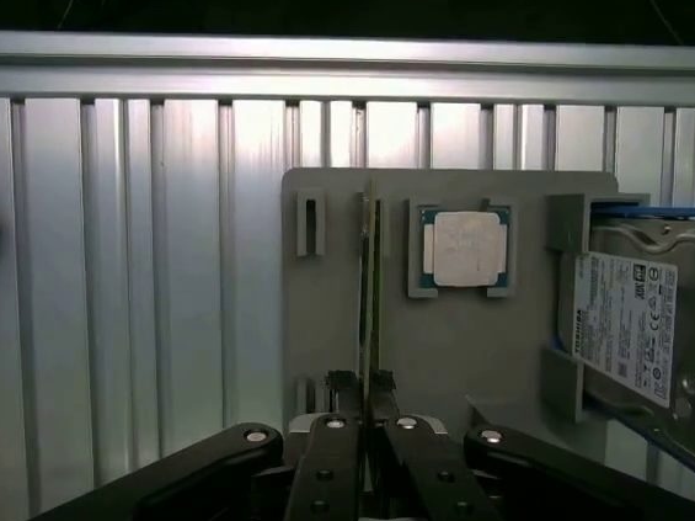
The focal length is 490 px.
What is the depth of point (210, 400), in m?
0.288
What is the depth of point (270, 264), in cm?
28.4
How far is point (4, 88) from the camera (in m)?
0.271
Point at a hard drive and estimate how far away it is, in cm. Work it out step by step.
Pixel: (642, 298)
Opposite edges: (640, 208), (640, 432)
Size in the image = 432 - 208 = 224 px
True size ≈ 10.4 cm
Depth = focal length · true size / size in the image = 490 · 10.4 / 224 = 22.8 cm
